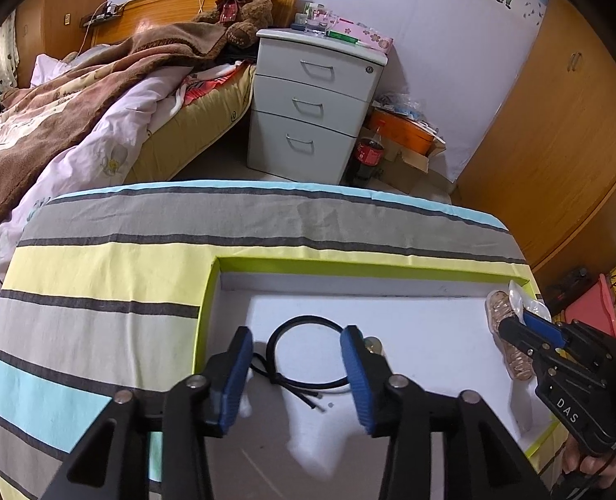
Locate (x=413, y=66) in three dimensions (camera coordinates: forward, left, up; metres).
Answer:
(0.871, -0.492, 0.854)

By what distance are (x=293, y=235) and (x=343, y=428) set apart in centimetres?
13.0

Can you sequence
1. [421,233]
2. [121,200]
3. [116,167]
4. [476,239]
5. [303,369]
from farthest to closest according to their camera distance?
[116,167] → [476,239] → [421,233] → [121,200] → [303,369]

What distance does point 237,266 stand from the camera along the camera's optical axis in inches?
5.03

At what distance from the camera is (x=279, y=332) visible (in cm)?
13.6

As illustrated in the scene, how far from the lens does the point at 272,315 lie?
14.1 cm

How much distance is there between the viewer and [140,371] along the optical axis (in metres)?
0.104

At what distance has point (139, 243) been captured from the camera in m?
0.149

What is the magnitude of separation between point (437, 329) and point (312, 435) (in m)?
0.114

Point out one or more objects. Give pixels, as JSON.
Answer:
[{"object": "black cord", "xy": [300, 355]}]

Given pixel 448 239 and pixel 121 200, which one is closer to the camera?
pixel 121 200

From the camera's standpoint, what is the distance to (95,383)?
0.090m

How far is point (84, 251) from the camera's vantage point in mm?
134

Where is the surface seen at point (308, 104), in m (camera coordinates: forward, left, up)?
(0.741, -0.008, 0.484)

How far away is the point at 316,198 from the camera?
0.689ft

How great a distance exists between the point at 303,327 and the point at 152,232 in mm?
123

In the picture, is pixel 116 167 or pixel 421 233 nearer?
pixel 421 233
